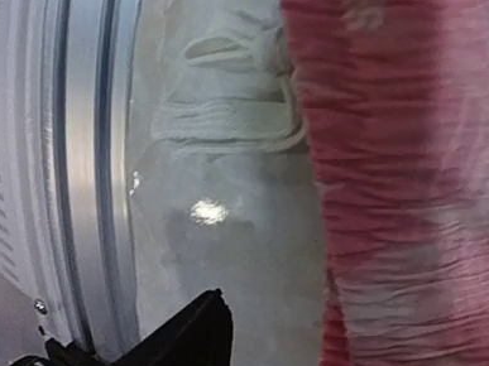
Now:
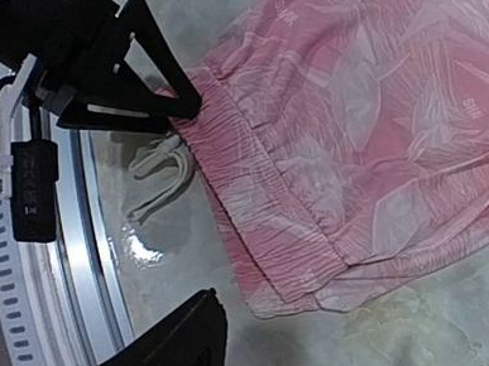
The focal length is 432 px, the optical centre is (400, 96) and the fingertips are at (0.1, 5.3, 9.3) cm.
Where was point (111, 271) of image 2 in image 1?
[122, 200]
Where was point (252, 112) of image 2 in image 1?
out of view
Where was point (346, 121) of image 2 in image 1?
out of view
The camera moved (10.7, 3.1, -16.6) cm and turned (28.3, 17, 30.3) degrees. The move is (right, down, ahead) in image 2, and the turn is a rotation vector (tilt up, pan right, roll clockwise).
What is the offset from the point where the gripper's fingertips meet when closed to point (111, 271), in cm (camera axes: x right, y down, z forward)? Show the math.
Same point in image 1: (122, 200)
Lens distortion: large, but it mostly cancels out here
Corrected for the turn = (122, 200) rotated by (-28.3, -17, -30.3) degrees = (-68, 926)
Parallax in y = 926 - 271 = 655 px
Pixels from centre = 926 - 96 = 830 px
Depth = (focal length * move down - pixels from centre * move ahead) / parallax = (432 * 3.1 - 830 * (-16.6)) / 655 = (1339.2 - (-13778)) / 655 = 15117.2 / 655 = 23.1 cm
Right of the camera ≈ -19.6 cm
Down from the camera ≈ 11.9 cm
From the fingertips = (right, down, depth) - fingertips = (-19.6, 11.9, 23.1) - (0.1, 5.3, 9.3) = (-19.7, 6.6, 13.8) cm
Would the fingertips close on that exact spot? no
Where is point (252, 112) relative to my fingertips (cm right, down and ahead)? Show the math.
Same point in image 1: out of view, so can't triangulate
Depth ≈ 28.4 cm
Right of the camera ≈ -10.1 cm
Down from the camera ≈ 1.1 cm
From the fingertips = (right, down, depth) - fingertips = (-10.1, 1.1, 28.4) - (0.1, 5.3, 9.3) = (-10.2, -4.2, 19.1) cm
Would the fingertips close on that exact spot? no
